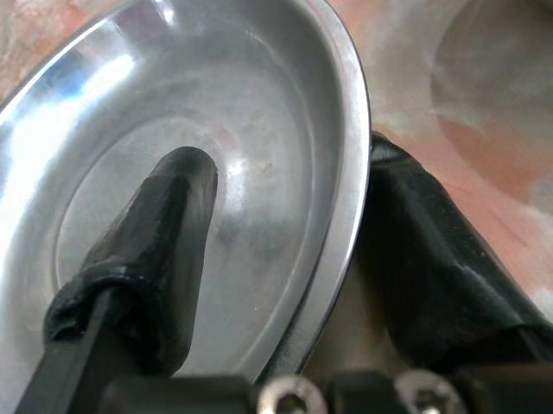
<question>whats closer to the camera the point at (144, 103) or the point at (242, 362)
Answer in a sentence.</question>
<answer>The point at (242, 362) is closer.</answer>
<question>Which has more distance from the camera: the point at (141, 165) or the point at (22, 14)? Answer in a sentence.</question>
<answer>The point at (22, 14) is more distant.</answer>
<question>How far back from the lens is the point at (229, 354)? Use mm. Answer in a sentence.</question>
<answer>I'd say 90 mm.</answer>
<question>What depth does the camera see the point at (277, 132) at? Use mm. Answer in a sentence.</question>
<answer>Its depth is about 117 mm.</answer>
<question>Depth to the point at (272, 247), please. Use mm. Tell me briefly.</question>
<answer>102 mm or so.</answer>
